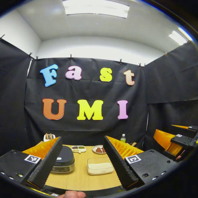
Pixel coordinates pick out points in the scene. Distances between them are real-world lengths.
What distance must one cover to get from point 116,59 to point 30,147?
1.972 m

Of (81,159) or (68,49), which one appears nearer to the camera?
(81,159)

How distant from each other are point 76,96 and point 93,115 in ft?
1.066

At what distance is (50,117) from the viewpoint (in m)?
0.909

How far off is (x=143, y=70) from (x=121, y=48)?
96.0 centimetres

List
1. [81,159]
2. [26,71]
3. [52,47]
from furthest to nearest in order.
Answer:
[52,47], [26,71], [81,159]

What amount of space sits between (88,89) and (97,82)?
15.1cm

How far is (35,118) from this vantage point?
842 mm

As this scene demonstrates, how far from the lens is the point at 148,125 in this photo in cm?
102.8

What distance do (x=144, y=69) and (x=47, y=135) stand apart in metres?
1.684

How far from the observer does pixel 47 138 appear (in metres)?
0.639

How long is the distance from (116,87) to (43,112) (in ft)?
3.283

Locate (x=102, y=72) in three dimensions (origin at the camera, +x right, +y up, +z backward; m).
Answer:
(0.056, 0.423, -1.160)

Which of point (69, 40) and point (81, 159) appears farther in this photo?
point (69, 40)

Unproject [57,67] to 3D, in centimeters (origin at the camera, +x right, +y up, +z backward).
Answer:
(-55.4, 49.9, -102.2)

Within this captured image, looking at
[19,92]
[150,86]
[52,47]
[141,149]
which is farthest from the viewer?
[52,47]

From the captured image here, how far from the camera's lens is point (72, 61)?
1.094 metres

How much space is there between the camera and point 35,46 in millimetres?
1238

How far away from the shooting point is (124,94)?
1.158 meters

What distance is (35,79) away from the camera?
3.040 feet

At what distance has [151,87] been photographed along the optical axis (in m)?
1.128

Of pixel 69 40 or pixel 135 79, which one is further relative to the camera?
pixel 69 40

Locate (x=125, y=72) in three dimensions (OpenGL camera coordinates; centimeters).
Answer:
(40.4, 45.1, -121.0)
